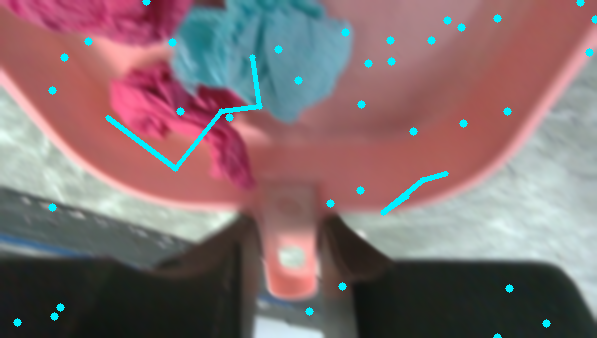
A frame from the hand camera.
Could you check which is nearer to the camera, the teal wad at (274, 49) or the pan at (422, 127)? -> the teal wad
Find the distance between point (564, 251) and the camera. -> 20.3 cm
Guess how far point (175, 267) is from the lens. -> 6.8 cm
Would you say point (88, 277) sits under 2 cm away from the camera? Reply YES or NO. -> NO
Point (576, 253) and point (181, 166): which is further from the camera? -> point (576, 253)
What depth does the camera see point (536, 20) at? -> 7.9 cm
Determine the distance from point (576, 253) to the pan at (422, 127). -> 17.9 cm
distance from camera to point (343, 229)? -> 10.2 cm
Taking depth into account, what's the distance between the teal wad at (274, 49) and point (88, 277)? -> 6.7 cm
